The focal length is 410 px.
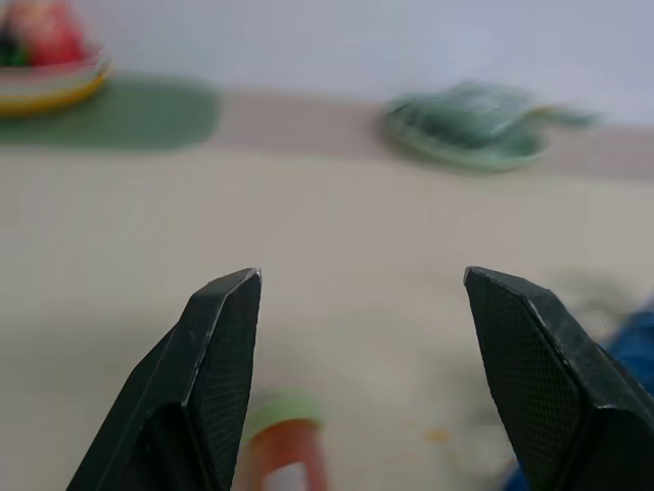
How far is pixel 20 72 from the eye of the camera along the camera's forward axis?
0.407 metres

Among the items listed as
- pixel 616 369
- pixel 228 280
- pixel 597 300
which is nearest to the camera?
pixel 616 369

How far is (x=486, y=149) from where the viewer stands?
1.486 ft

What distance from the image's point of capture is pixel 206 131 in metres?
0.439

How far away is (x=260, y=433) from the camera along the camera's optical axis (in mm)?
177

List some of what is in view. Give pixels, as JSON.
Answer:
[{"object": "worktop", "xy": [338, 235]}]

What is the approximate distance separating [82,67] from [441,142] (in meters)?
0.411

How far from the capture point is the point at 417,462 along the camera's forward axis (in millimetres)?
189

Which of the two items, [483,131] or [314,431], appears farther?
[483,131]

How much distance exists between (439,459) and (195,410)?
0.169 meters

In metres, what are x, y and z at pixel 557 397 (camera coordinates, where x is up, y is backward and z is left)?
(-0.024, -0.063, -0.037)

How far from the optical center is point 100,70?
457 millimetres

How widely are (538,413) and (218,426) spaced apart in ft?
0.181

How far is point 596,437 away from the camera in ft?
0.192

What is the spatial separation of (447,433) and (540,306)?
0.492ft

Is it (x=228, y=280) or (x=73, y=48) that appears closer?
(x=228, y=280)

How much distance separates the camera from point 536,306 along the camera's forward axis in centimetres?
7.2

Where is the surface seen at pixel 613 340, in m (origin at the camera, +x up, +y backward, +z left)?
(-0.058, -0.254, -0.185)
